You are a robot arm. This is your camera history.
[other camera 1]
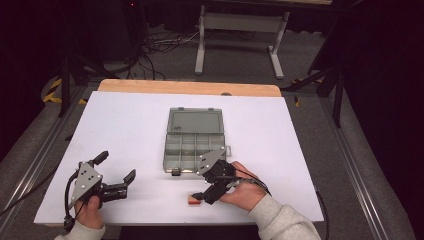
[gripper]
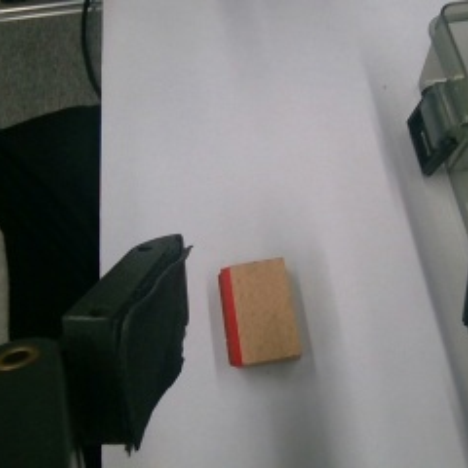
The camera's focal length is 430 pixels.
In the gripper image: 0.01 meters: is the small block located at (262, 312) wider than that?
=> Yep
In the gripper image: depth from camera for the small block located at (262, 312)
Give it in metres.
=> 0.147 meters
